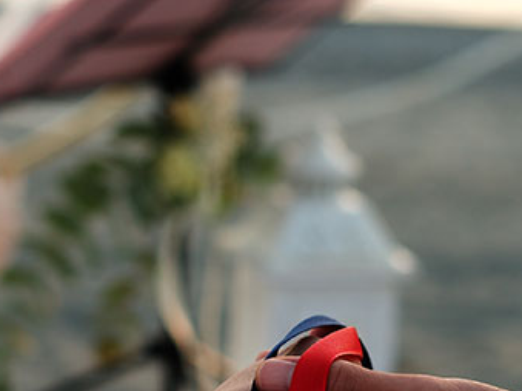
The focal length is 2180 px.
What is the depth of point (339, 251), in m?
1.984
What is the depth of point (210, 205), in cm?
207.4
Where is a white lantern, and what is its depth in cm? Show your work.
Pixel: (319, 257)
Edges: (267, 347), (334, 125)
Apparent size = √((334 - 267)² + (347 - 125)²) = 232 px
Real size ≈ 21.2 cm
Depth = focal length × real size / apparent size = 2180 × 21.2 / 232 = 199.2 cm
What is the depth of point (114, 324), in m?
2.163
